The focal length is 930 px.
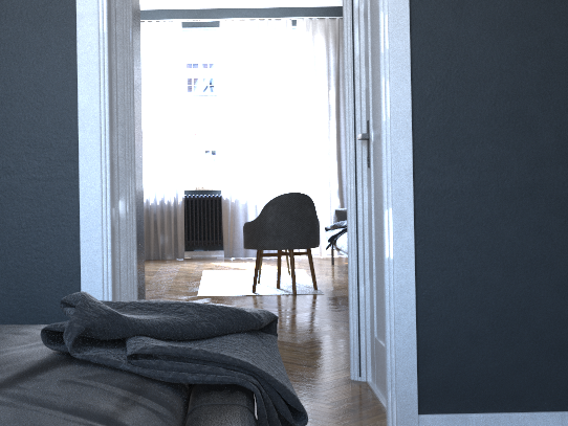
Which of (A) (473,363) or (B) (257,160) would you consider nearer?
(A) (473,363)

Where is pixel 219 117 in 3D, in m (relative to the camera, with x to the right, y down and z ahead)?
(-0.78, -1.15, 11.12)

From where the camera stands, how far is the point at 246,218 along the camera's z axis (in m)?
10.8

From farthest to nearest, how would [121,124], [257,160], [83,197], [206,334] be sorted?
1. [257,160]
2. [121,124]
3. [83,197]
4. [206,334]

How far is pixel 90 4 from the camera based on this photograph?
3205 mm

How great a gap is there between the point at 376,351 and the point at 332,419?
52 centimetres

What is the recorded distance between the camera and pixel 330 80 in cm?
1075

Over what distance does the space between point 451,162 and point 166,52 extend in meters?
7.76

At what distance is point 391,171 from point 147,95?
7.69 m

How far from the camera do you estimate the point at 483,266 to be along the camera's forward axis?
3.36 metres

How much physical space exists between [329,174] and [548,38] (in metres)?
7.48

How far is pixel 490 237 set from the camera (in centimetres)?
336

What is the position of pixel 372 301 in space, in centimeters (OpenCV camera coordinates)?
(39, 39, 412)

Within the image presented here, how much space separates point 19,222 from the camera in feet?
10.7

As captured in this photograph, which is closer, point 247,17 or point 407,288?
point 407,288

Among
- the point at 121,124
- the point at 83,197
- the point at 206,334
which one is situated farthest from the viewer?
the point at 121,124

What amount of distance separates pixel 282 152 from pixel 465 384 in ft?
24.8

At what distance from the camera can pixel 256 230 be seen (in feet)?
24.4

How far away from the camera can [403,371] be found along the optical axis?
332cm

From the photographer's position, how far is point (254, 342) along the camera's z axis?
195 centimetres

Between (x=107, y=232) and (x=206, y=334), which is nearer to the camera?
(x=206, y=334)

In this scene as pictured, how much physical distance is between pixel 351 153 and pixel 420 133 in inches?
37.2

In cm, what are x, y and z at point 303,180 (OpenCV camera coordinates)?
(22, -38, 1081)
